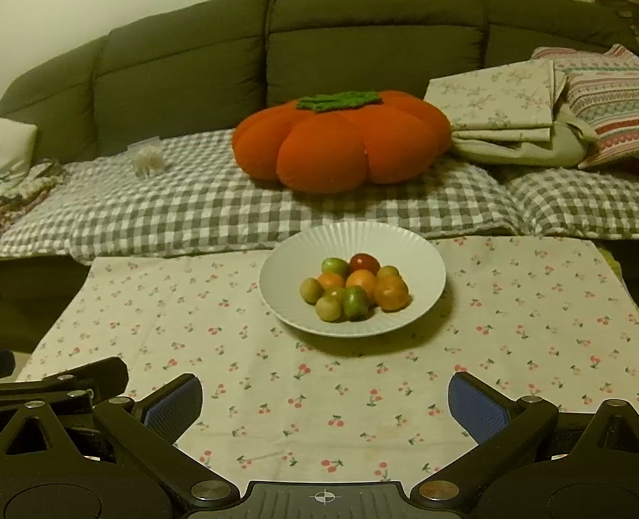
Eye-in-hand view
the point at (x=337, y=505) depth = 0.052 m
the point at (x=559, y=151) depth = 0.583 m
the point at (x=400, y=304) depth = 0.395 m
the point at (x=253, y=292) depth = 0.484 m
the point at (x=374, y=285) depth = 0.421 m
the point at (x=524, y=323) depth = 0.386 m
